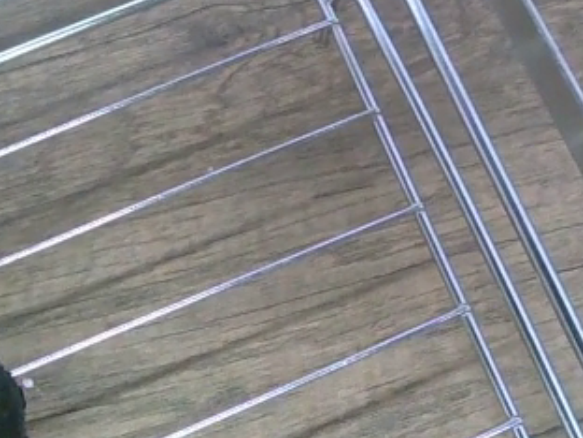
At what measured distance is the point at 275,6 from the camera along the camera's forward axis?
24.0cm

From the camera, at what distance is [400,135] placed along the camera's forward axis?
22.8cm

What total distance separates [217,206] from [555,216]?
0.104 meters

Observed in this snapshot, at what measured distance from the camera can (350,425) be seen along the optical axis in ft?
0.699

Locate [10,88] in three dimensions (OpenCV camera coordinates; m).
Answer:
(-0.092, -0.043, 0.244)

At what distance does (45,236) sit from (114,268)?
0.081ft

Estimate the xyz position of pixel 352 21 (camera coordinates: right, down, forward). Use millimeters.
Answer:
(20, -66, 237)

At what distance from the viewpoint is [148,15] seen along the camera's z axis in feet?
0.801

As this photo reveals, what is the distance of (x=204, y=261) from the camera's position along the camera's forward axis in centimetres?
22.7

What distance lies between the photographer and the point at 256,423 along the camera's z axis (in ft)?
0.709

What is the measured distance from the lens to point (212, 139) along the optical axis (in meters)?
0.234

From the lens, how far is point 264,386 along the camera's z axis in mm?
218

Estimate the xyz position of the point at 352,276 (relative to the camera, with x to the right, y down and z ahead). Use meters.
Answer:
(0.019, 0.017, 0.221)

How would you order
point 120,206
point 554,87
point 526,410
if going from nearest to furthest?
point 554,87 → point 526,410 → point 120,206

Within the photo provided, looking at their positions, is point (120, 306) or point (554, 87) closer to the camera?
point (554, 87)

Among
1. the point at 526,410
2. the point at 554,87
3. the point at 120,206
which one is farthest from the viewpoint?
the point at 120,206

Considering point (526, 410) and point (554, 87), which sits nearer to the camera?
point (554, 87)

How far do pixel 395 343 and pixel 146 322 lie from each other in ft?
0.242

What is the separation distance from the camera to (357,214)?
224mm

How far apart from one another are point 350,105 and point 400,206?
0.119 ft

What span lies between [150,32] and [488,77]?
11.3 centimetres

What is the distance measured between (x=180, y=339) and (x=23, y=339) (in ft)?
0.155
